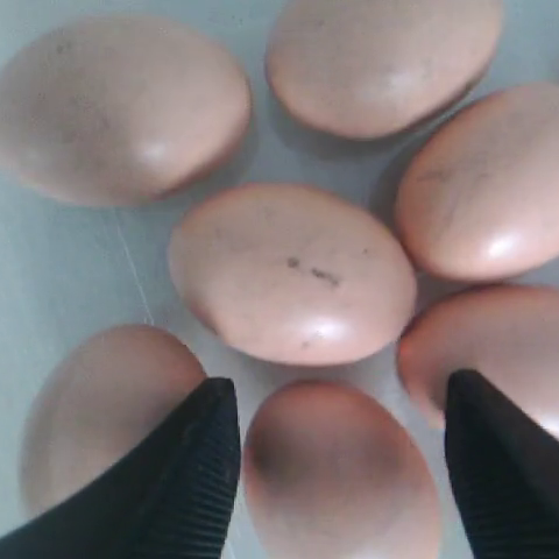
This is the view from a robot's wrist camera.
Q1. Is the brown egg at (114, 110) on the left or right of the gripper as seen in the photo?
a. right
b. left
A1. b

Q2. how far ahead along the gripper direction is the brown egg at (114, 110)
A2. 2.1 centimeters.

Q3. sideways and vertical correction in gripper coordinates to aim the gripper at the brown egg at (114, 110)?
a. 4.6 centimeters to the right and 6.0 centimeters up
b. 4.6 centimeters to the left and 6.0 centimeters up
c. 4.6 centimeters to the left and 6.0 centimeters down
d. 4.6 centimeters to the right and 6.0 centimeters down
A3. b

